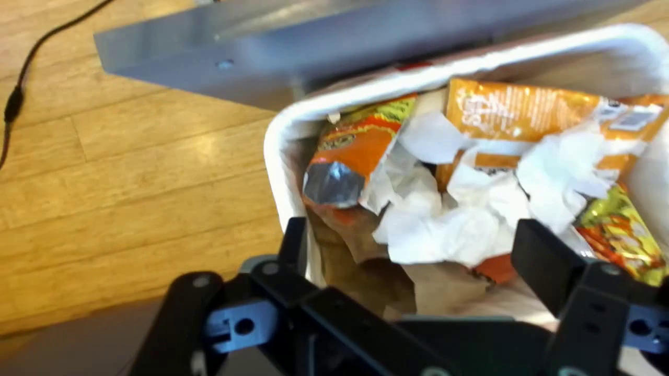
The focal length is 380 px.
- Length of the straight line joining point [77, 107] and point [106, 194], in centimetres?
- Around 24.9 cm
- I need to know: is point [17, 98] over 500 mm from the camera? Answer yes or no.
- Yes
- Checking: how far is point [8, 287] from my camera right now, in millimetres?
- Around 1145 mm
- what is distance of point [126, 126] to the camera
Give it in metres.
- Around 1.054 m
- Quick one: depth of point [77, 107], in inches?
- Around 41.3 in
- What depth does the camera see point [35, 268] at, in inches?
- Around 44.6 in
